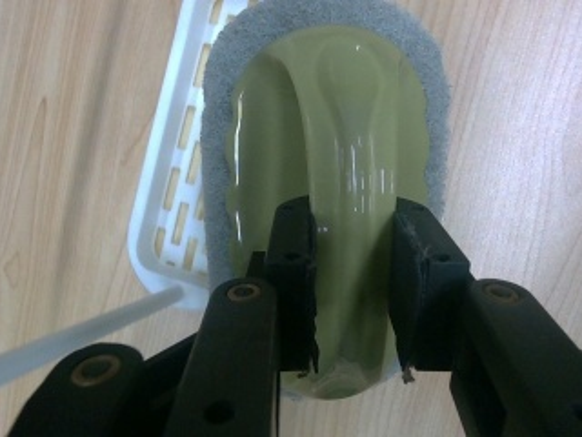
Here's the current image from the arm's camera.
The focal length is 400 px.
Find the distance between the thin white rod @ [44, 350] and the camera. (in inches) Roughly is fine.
That's 4 inches.

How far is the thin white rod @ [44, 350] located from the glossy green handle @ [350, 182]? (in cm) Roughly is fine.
10 centimeters or so.

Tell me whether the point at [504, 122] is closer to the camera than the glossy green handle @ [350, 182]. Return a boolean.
False

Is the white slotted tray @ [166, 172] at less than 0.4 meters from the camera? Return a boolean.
True

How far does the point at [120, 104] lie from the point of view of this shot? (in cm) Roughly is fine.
22 centimeters from the camera.

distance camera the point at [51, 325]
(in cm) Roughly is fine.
Roughly 24 centimeters from the viewpoint.

